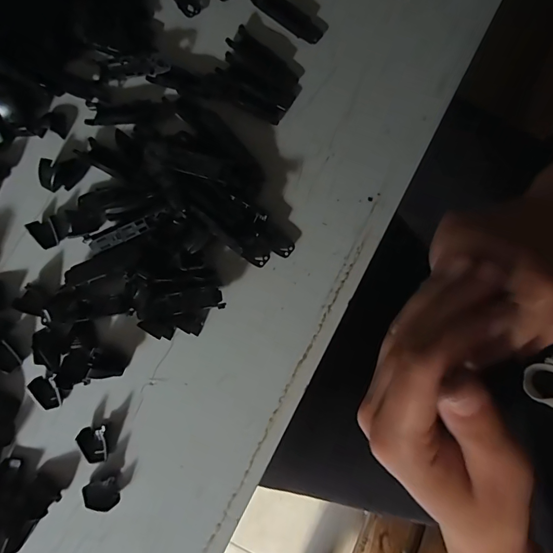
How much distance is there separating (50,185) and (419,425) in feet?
0.952

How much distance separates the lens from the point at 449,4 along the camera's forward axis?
305 millimetres

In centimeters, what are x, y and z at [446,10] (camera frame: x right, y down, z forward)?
(14.1, -21.9, 30.4)

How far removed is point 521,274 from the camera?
17.0 centimetres

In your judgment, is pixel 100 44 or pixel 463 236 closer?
pixel 463 236

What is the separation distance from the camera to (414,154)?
0.291 m

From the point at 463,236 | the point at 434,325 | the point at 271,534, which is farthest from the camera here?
the point at 271,534

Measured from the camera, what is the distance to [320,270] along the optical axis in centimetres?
28.5

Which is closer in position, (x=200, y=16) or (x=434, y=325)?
(x=434, y=325)

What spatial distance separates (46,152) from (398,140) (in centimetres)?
27.3

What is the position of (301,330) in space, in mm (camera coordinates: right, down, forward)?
(18, 37, 283)

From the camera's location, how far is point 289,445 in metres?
0.435

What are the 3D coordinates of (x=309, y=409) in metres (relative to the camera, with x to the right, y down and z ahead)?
(0.036, 0.145, 0.451)

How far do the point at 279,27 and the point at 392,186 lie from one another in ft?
0.524

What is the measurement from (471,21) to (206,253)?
283 millimetres

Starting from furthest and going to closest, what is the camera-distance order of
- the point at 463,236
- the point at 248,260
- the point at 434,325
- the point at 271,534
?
the point at 271,534
the point at 248,260
the point at 463,236
the point at 434,325

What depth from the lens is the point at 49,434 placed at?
10.92 inches

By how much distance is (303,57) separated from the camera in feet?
0.981

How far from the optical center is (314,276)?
0.935ft

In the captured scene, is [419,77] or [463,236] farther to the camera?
[419,77]

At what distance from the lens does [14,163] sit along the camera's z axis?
295mm

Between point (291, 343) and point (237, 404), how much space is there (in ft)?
0.182

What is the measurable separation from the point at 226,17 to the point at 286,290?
226 millimetres
